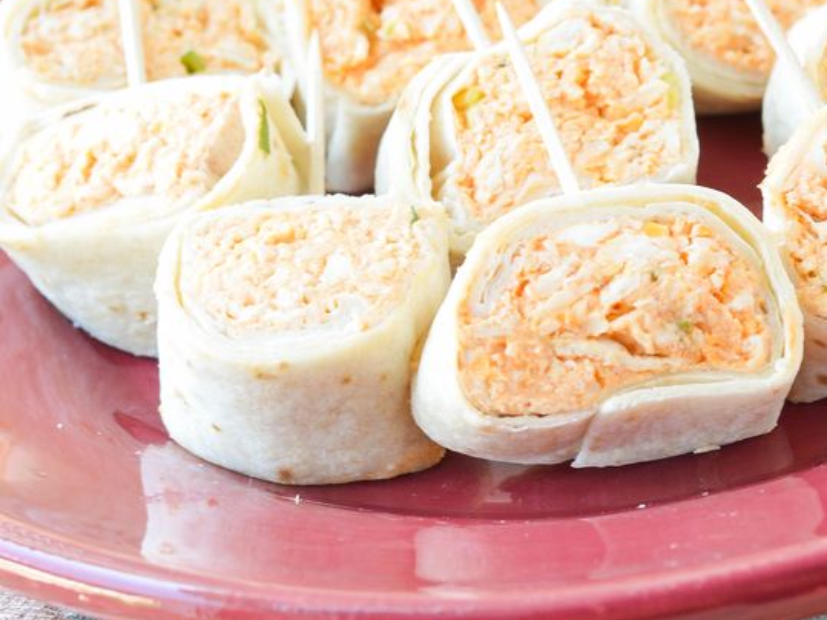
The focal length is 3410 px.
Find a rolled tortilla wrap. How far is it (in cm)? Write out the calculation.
Location: (612, 330)
Edge pixels: (416, 375), (792, 290)
Span in pixels = √((792 − 416)² + (375 − 290)²) = 385 px
Real span ≈ 4.2 cm
Depth = focal length × real span ÷ span in pixels = 3410 × 4.2 ÷ 385 = 37.2 cm
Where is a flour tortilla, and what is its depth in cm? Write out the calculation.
Location: (623, 408)
Edge pixels: (413, 395), (800, 316)
Span in pixels = √((800 − 413)² + (395 − 316)²) = 395 px
Real span ≈ 4.3 cm
Depth = focal length × real span ÷ span in pixels = 3410 × 4.3 ÷ 395 = 37.1 cm
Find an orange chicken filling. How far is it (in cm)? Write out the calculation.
Location: (611, 312)
Edge pixels: (462, 346), (763, 281)
Span in pixels = √((763 − 462)² + (346 − 281)²) = 308 px
Real span ≈ 3.4 cm
Depth = focal length × real span ÷ span in pixels = 3410 × 3.4 ÷ 308 = 37.6 cm
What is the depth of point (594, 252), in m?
0.379
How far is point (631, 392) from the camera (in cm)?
36.5
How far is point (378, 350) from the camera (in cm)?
37.2
